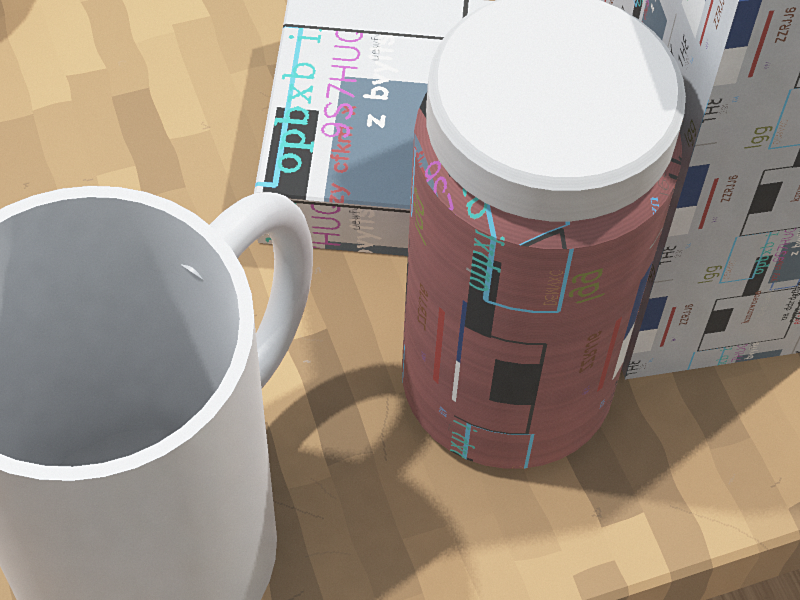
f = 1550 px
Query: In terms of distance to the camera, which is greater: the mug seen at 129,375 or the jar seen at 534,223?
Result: I think the mug.
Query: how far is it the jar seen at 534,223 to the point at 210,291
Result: They're about 0.076 metres apart.
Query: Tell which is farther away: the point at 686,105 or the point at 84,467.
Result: The point at 686,105, I'd say.
